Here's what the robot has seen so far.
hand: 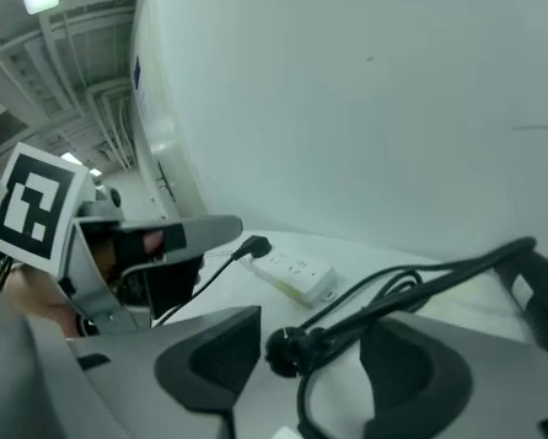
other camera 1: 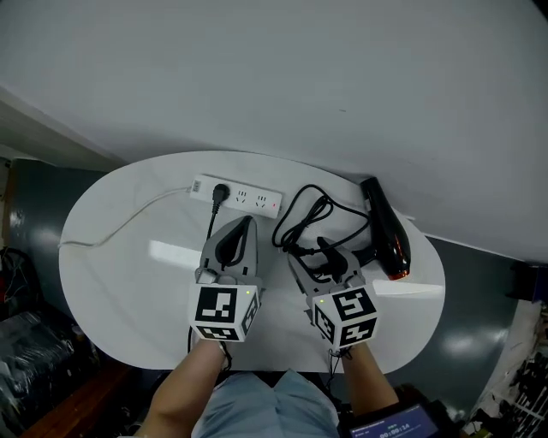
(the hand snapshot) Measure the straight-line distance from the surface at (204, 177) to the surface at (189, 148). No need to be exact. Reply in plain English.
Around 11cm.
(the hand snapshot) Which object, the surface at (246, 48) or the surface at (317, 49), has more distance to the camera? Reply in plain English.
the surface at (246, 48)
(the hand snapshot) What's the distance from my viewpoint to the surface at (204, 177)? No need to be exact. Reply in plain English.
The depth is 62cm.
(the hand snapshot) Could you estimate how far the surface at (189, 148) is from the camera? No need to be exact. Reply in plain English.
61cm.
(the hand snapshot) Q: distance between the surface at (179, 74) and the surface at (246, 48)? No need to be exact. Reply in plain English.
Looks like 35cm.
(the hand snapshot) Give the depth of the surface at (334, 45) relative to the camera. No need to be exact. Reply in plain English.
14cm or so.
